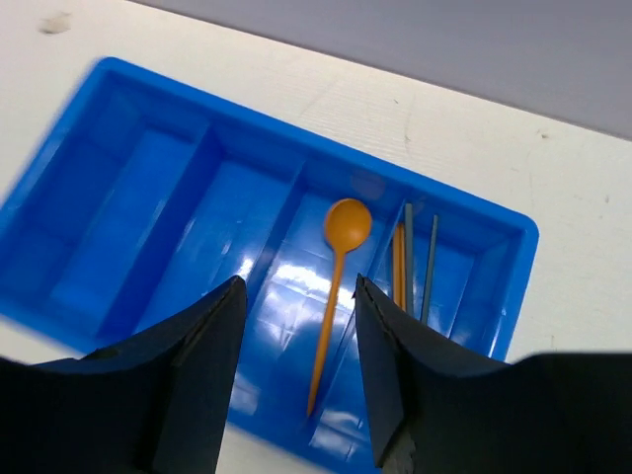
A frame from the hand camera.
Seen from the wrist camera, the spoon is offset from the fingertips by 3.2 cm right.
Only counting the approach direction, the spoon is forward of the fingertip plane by 14.0 cm.
